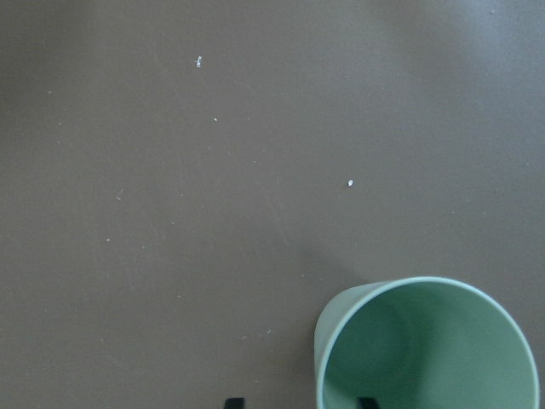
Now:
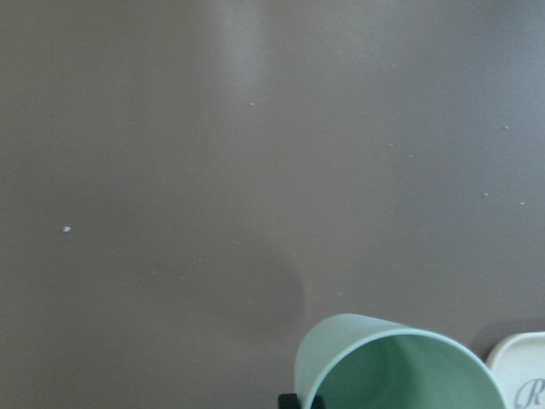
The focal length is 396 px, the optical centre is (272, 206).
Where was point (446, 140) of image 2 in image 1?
out of view
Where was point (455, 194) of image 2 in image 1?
out of view
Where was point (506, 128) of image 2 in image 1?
out of view
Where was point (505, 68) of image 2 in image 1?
out of view
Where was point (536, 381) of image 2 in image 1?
out of view
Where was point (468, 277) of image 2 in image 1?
out of view
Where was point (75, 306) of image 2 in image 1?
[360, 264]
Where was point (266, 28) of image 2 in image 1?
out of view
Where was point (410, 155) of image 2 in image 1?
out of view
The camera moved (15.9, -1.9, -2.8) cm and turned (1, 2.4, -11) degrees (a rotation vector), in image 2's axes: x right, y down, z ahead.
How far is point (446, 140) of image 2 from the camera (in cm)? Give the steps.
Match in image 1: out of view, so can't triangulate
Depth by eye ≈ 30.8 cm
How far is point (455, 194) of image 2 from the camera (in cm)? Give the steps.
Match in image 1: out of view, so can't triangulate
Depth by eye ≈ 30.2 cm
